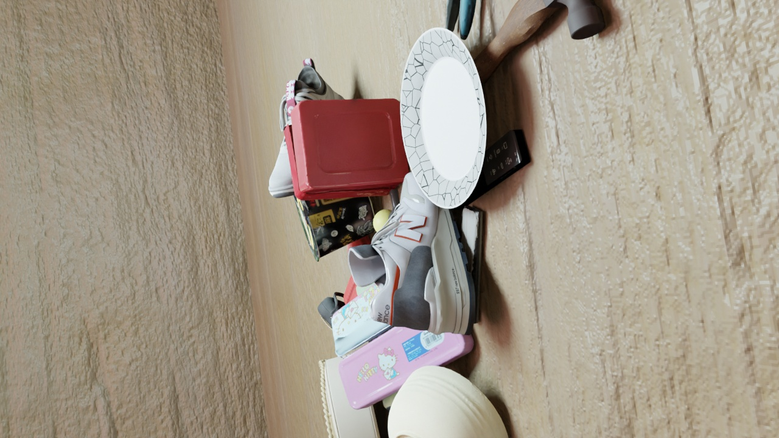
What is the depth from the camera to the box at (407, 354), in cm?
74.0
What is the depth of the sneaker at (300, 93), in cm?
88.1
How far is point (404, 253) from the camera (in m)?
0.610
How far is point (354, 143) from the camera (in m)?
0.737
